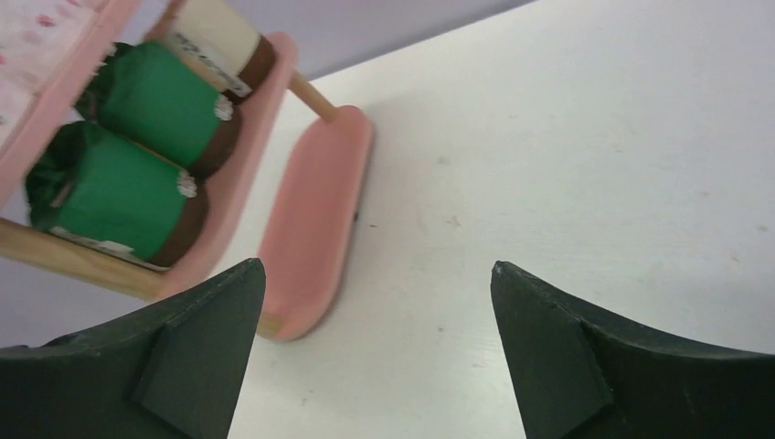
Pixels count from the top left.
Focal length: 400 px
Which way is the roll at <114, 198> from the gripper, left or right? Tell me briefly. Left.
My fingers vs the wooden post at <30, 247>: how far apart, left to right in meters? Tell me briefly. From here, 0.295m left.
